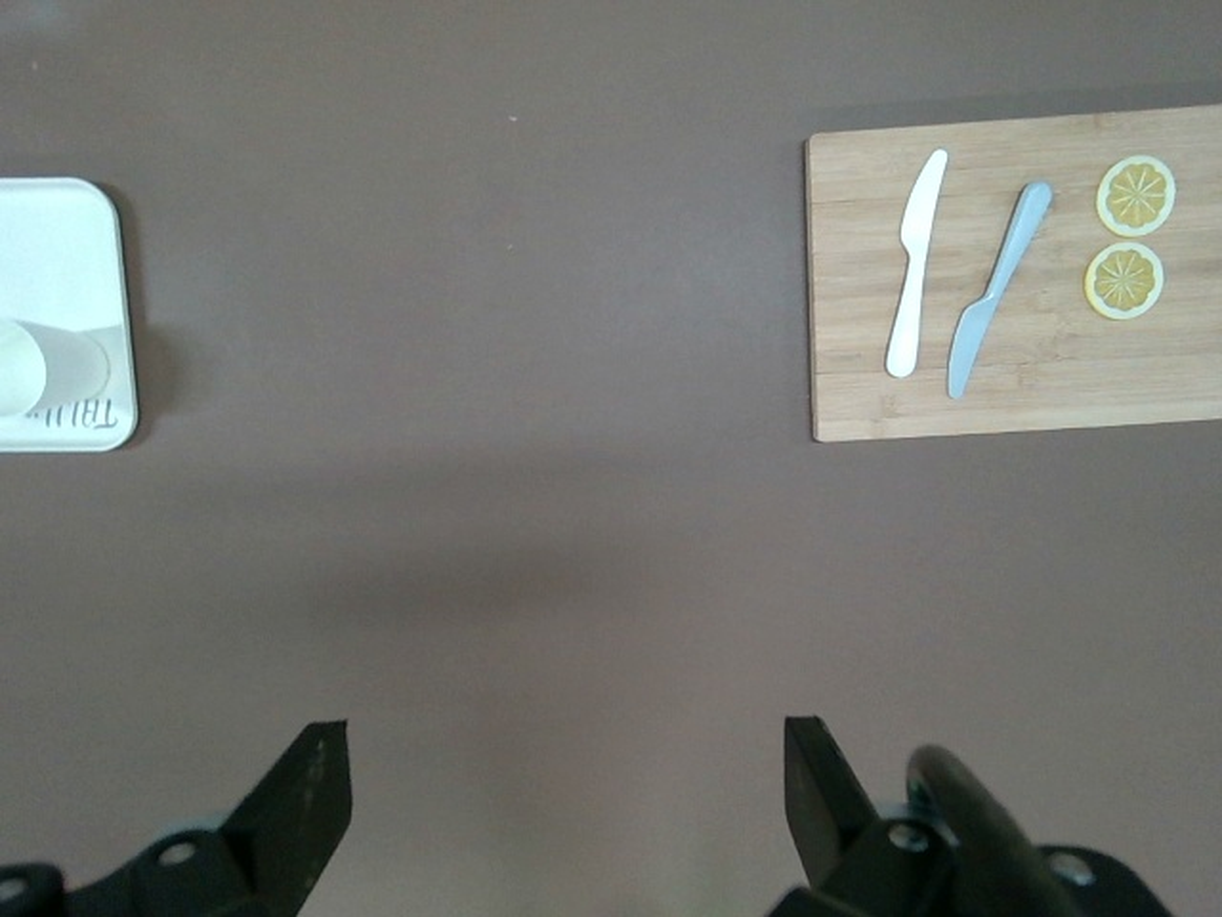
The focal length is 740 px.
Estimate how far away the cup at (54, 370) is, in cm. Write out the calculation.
True span: about 6.1 cm
Endpoints: (54, 327), (54, 405)
Span in pixels = 405 - 327 = 78 px
Depth = focal length * true span / span in pixels = 740 * 6.1 / 78 = 57.9 cm
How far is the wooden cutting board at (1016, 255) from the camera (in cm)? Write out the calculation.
True span: about 23.7 cm
Endpoints: (1009, 121), (1026, 428)
Span in pixels = sqrt((1026 - 1009)^2 + (428 - 121)^2) = 307 px
Depth = focal length * true span / span in pixels = 740 * 23.7 / 307 = 57.1 cm
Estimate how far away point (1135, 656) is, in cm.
62.7
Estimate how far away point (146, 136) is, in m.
0.589
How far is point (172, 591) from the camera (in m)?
0.645
